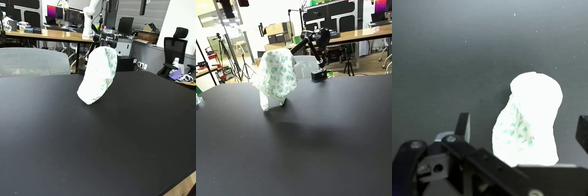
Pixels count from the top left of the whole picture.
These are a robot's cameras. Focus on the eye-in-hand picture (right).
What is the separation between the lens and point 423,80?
1.606ft

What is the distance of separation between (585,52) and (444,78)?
1.082 ft

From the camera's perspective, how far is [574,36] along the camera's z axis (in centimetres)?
43.9

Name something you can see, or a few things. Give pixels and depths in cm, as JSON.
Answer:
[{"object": "cloth", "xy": [529, 120], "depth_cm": 30.6}]

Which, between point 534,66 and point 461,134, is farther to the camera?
point 534,66

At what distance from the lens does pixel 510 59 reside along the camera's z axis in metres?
0.462

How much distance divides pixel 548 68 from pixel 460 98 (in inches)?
8.71

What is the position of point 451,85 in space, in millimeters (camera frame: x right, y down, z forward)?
(-94, -32, 489)

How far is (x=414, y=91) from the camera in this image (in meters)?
0.499

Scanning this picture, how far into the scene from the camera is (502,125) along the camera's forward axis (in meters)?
0.375

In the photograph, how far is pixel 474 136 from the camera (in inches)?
20.84

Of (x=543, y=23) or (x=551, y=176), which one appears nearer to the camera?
(x=551, y=176)

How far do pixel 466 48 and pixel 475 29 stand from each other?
4.6cm

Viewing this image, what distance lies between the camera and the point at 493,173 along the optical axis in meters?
0.082

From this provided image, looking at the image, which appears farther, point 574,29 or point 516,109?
point 574,29

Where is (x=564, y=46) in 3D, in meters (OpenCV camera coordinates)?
(0.164, -0.114, 0.446)

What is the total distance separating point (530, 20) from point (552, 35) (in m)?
0.057

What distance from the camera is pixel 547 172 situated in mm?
92
